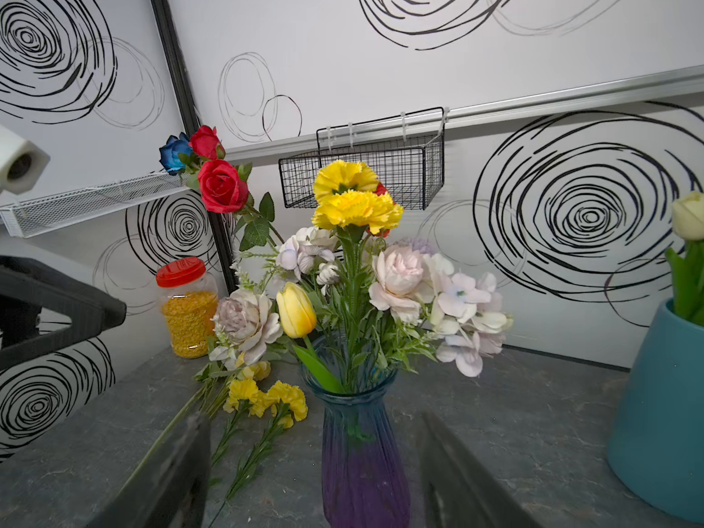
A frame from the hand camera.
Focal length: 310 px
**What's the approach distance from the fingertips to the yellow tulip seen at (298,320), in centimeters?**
15.3 cm

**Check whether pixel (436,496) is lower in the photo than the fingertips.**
yes

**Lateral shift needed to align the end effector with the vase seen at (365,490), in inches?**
2.2 in to the right

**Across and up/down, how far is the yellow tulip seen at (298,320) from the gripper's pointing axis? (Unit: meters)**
0.014 m to the left, then 0.083 m down

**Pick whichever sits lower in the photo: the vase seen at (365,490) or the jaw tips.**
the vase seen at (365,490)

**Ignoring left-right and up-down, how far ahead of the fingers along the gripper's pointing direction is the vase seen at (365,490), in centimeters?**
12.3 cm

